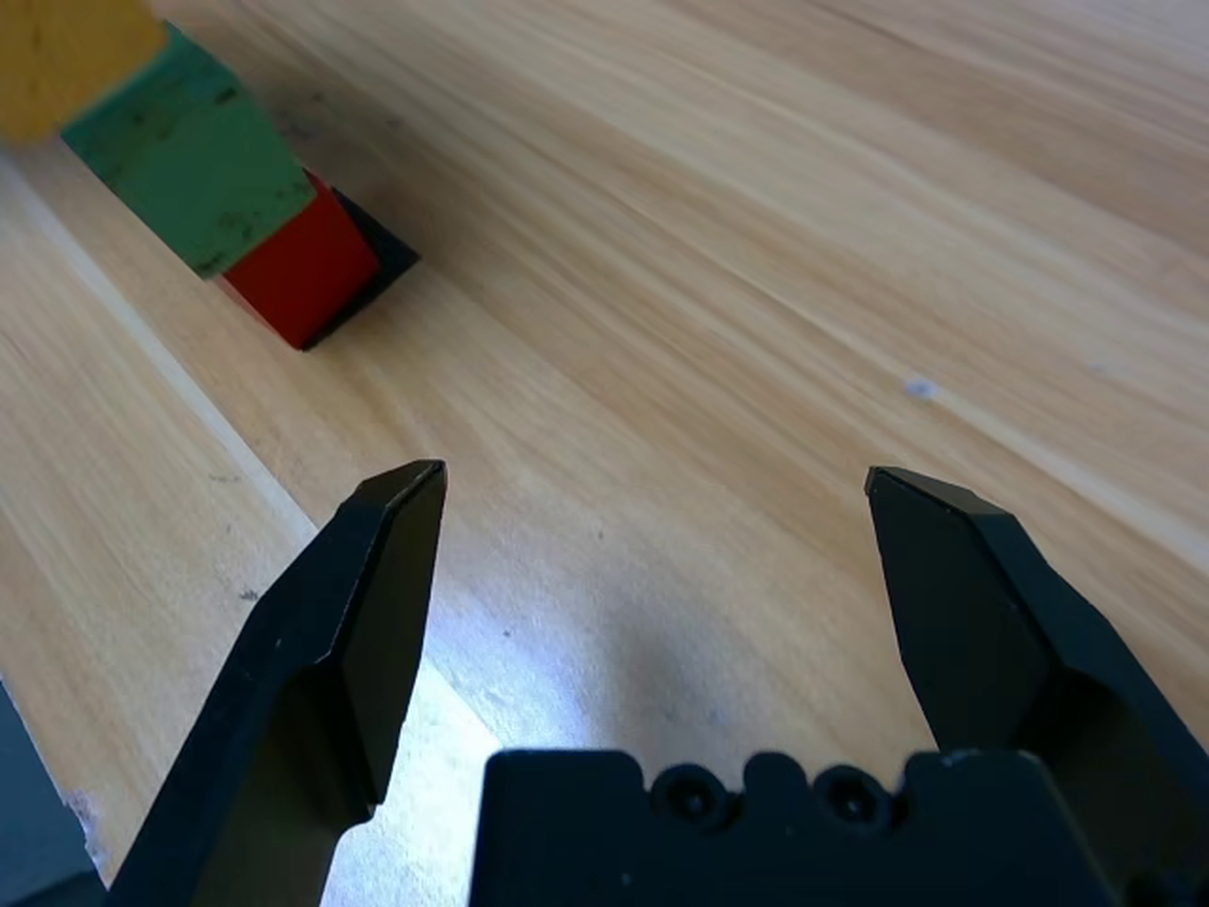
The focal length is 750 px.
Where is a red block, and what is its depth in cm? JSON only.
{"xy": [305, 271], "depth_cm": 22.9}
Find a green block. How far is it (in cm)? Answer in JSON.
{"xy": [186, 154], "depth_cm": 18.0}
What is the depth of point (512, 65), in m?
0.289
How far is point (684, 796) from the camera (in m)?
0.062
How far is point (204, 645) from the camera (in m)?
0.204
